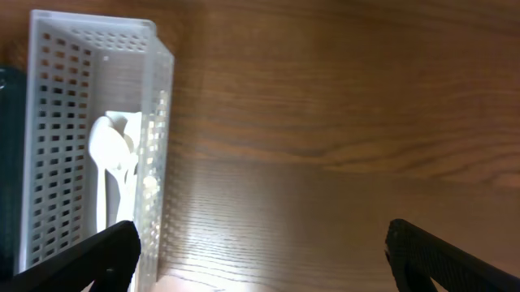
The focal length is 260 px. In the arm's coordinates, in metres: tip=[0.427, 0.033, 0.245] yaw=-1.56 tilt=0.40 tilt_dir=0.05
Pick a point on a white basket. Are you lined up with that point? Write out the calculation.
White basket: pixel (101, 59)
Spot straight below the gripper: (261, 165)
Offset right in the image: about -0.211 m
Offset up in the image: about 0.139 m
Image right, in the arm's axes = (cos(yaw), sin(yaw)) = (cos(-1.56), sin(-1.56)) = (0.011, -1.000)
Image up, in the arm's axes = (-sin(yaw), cos(yaw)) = (1.000, 0.011)
Move = offset right * image right + offset up * image up = -0.211 * (0.011, -1.000) + 0.139 * (1.000, 0.011) = (0.137, 0.213) m
Goal = tip + move = (0.427, 0.033) + (0.137, 0.213) = (0.564, 0.246) m
Length of the move = sqrt(0.137^2 + 0.213^2) = 0.253 m
Lined up (within 0.02 m)? 0.253 >= 0.02, so no
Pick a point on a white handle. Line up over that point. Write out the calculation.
White handle: pixel (101, 191)
Spot straight below the gripper: (261, 165)
Offset right in the image: about -0.212 m
Offset up in the image: about -0.035 m
Image right, in the arm's axes = (cos(yaw), sin(yaw)) = (cos(-1.56), sin(-1.56)) = (0.011, -1.000)
Image up, in the arm's axes = (-sin(yaw), cos(yaw)) = (1.000, 0.011)
Move = offset right * image right + offset up * image up = -0.212 * (0.011, -1.000) + (-0.035) * (1.000, 0.011) = (-0.037, 0.212) m
Goal = tip + move = (0.427, 0.033) + (-0.037, 0.212) = (0.390, 0.245) m
Length of the move = sqrt((-0.037)^2 + 0.212^2) = 0.215 m
Lined up before the move (within 0.02 m)? 0.215 >= 0.02, so no
